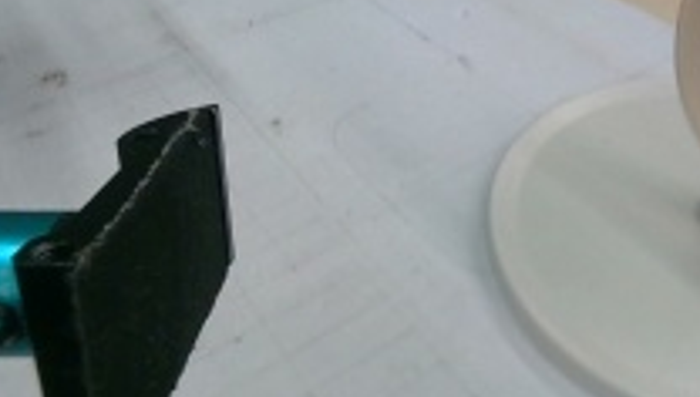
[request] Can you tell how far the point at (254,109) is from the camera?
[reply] Close to 16.6 inches.
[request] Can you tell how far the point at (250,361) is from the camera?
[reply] Close to 11.8 inches.
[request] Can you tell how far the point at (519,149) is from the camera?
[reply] Close to 13.9 inches.
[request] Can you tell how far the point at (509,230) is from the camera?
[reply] Close to 12.4 inches.
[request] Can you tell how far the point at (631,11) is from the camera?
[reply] Close to 17.9 inches.
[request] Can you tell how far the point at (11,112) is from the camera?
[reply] Close to 17.4 inches.
